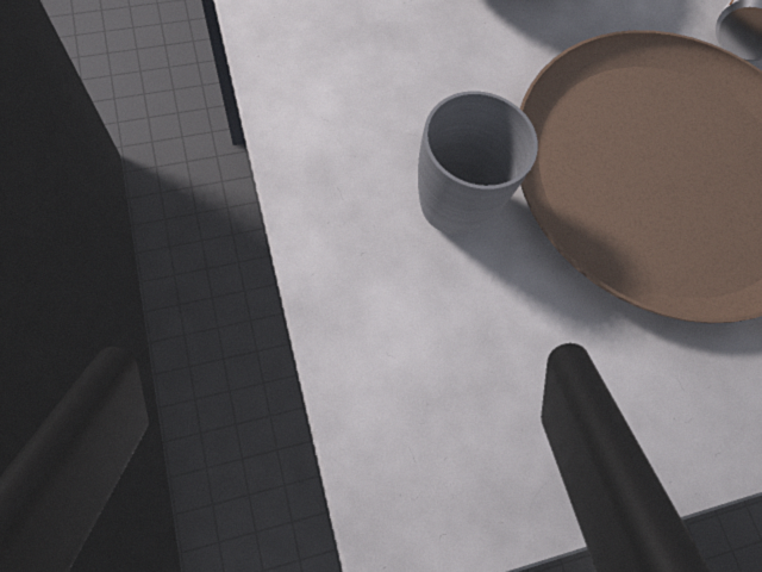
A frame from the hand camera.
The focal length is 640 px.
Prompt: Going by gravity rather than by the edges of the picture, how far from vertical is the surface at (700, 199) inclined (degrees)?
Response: 90

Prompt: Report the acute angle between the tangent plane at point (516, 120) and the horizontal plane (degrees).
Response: 88

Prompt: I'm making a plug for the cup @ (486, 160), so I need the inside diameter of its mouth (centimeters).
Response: 6

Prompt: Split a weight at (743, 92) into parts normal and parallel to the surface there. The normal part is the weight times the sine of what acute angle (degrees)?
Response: 66

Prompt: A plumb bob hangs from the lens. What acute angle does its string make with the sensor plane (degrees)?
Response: 68

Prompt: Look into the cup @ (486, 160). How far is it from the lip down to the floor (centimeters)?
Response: 8

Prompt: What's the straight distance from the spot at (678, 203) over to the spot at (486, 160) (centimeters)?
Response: 14

